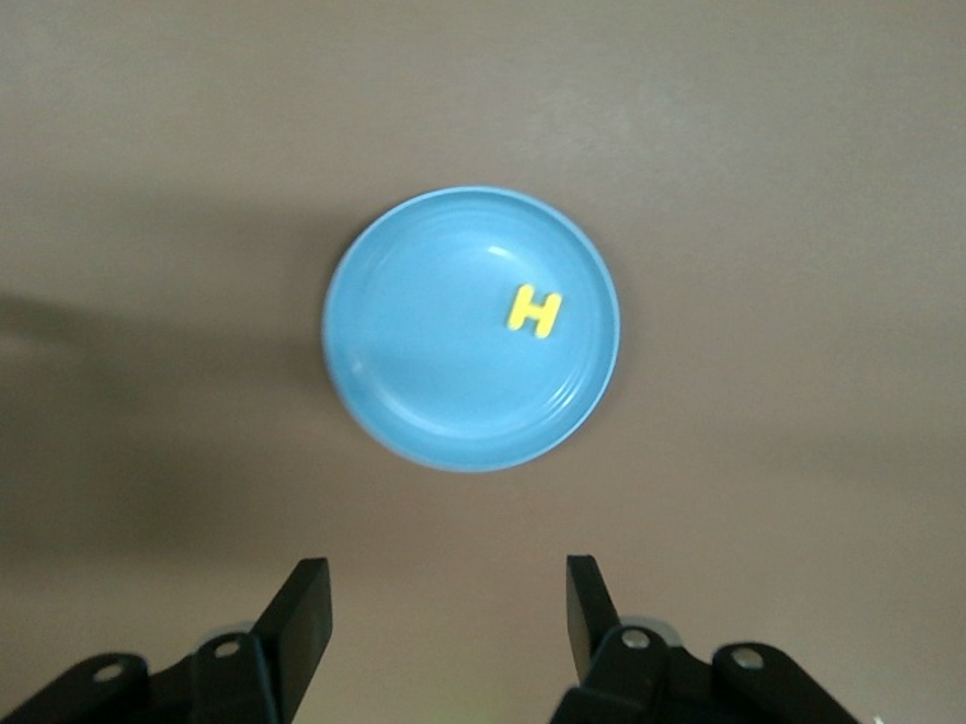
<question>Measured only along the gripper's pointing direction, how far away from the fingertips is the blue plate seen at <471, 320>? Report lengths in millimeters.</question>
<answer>253 mm.</answer>
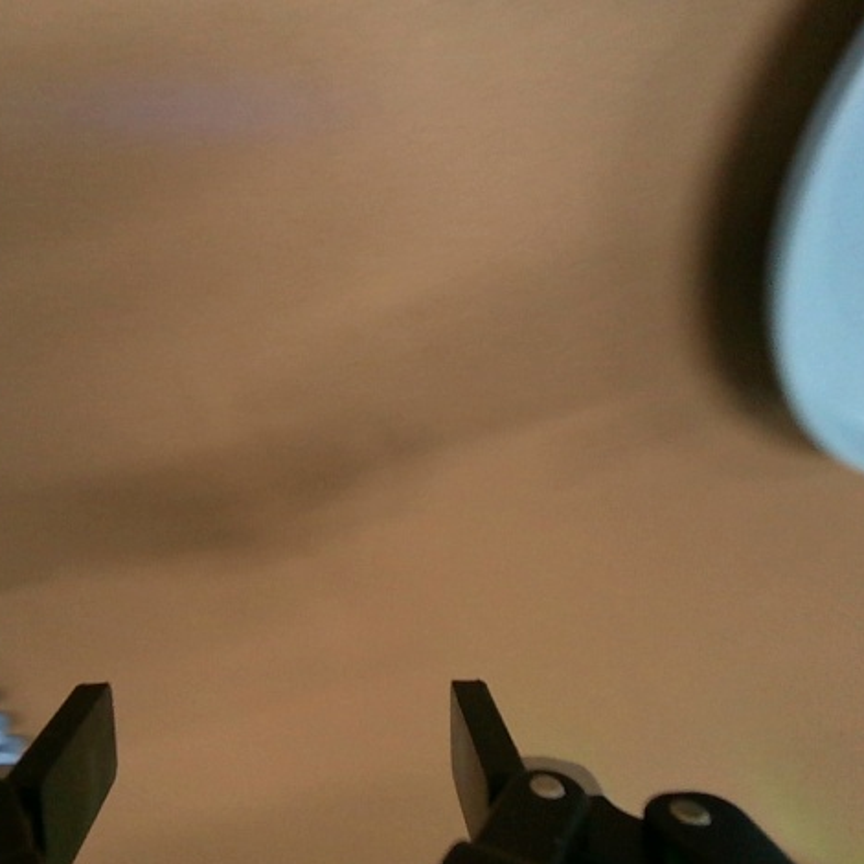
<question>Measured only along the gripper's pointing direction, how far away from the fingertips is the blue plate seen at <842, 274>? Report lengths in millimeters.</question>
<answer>45 mm.</answer>
